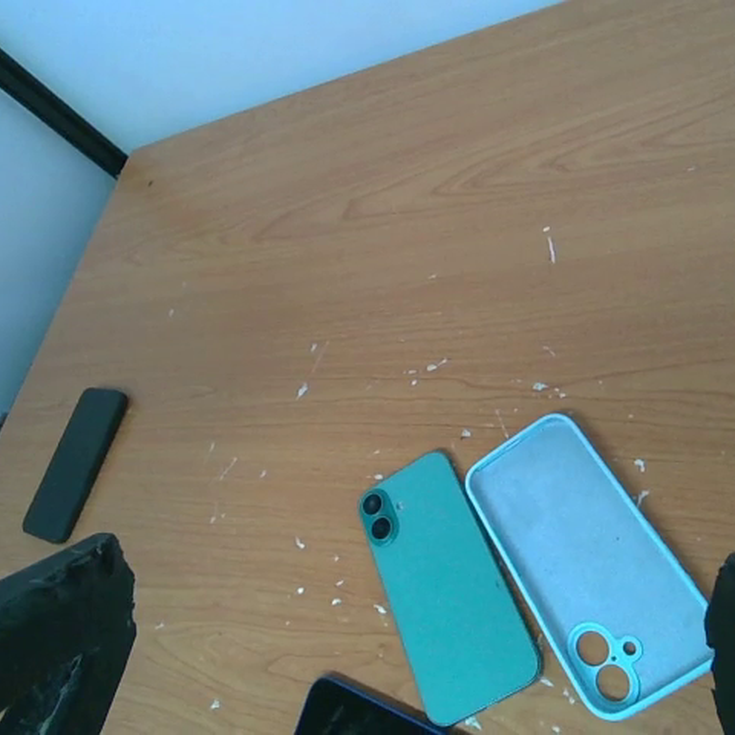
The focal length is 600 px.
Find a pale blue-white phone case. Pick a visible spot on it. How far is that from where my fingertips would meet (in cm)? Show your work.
Where the fingertips would meet: at (423, 568), depth: about 9.6 cm
Pale blue-white phone case: at (596, 574), depth: about 31.7 cm
Forward = object depth - fingertip depth = 31.7 - 9.6 = 22.1 cm
Right of the fingertips: about 9.5 cm
Down from the fingertips: about 7.9 cm
Distance = sqrt(forward^2 + right^2 + down^2) = sqrt(22.1^2 + 9.5^2 + 7.9^2) = 25.3 cm
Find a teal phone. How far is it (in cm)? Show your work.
Pixel: (470, 651)
Opposite edges: (390, 476), (491, 704)
Apparent span = sqrt((491 - 390)^2 + (704 - 476)^2) = 249 px
True span: about 14.4 cm
Depth = focal length * true span / apparent span = 600 * 14.4 / 249 = 34.7 cm
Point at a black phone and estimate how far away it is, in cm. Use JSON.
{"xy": [339, 708], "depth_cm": 34.3}
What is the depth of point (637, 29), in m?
0.48
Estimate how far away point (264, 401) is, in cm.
49.0
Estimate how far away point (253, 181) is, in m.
0.65
